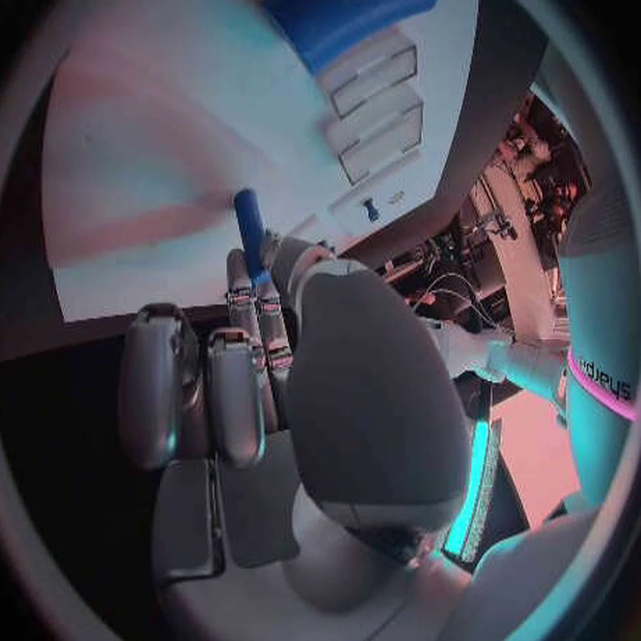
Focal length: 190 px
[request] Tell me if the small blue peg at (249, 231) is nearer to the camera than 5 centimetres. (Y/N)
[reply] N
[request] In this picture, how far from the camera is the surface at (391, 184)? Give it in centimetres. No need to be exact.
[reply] It's 19 centimetres away.
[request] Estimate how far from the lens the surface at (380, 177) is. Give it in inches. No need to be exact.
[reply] 7 inches, roughly.
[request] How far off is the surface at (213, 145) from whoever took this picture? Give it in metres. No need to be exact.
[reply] The depth is 0.08 metres.
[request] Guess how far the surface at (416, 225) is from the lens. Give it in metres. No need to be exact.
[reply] Looks like 0.41 metres.
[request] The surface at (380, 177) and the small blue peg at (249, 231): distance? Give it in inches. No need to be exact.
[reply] The distance is about 6 inches.
